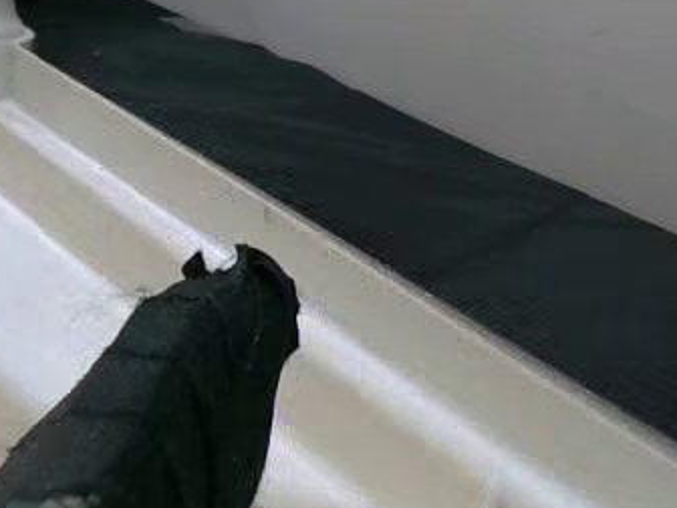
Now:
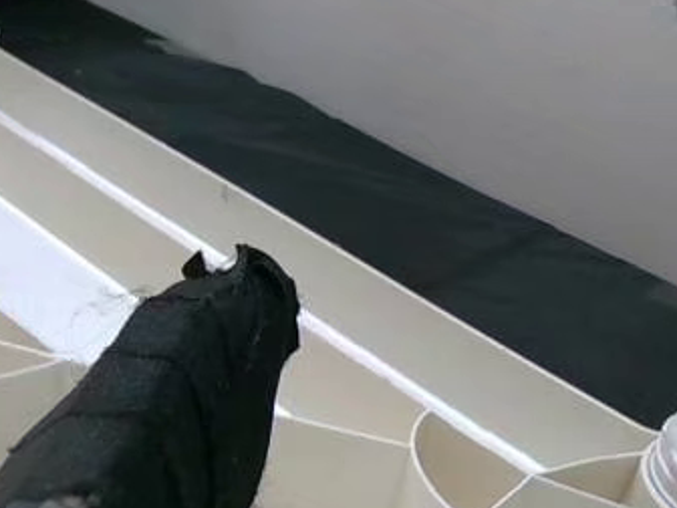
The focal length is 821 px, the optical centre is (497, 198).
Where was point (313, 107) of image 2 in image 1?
[334, 81]
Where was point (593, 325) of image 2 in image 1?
[629, 294]
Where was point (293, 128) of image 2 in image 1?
[315, 103]
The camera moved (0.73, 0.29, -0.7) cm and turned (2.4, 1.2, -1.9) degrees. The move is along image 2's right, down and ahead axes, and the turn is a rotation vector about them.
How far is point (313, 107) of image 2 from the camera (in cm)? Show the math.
In image 1: (334, 81)
Lens distortion: small
With the camera's turn undone = (334, 81) rotated by (-2.4, -1.2, 1.9) degrees = (320, 110)
Shift in x = 320 − 313 = 7 px, too small to triangulate
Depth by eye ≈ 66.0 cm
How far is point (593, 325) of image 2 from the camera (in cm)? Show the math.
In image 1: (629, 294)
Lens distortion: small
With the camera's turn undone = (629, 294) rotated by (-2.4, -1.2, 1.9) degrees = (608, 333)
Shift in x = 608 − 593 = 15 px
Pixels from centre = 608 − 497 = 111 px
Depth = (focal length × move right − pixels from centre × move ahead) / shift = (821 × 0.73 − 111 × (-0.7)) / 15 = (599.33 − (-77.7)) / 15 = 677.03 / 15 = 45.1 cm
